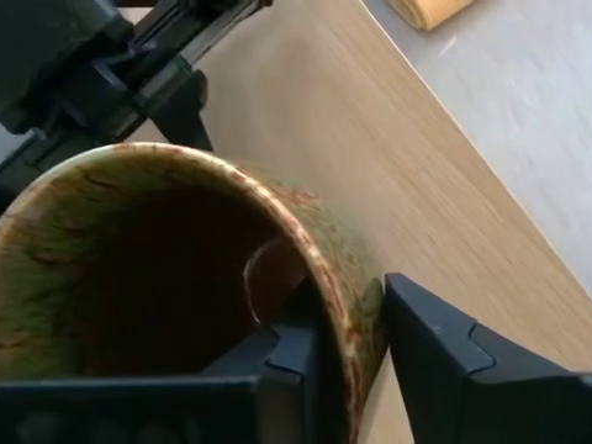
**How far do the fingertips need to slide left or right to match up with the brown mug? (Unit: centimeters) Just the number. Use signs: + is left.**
6.6

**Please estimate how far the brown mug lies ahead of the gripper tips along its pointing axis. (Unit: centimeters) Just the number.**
2.2

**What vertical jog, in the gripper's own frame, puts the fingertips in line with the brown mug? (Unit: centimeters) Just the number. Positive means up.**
0.4

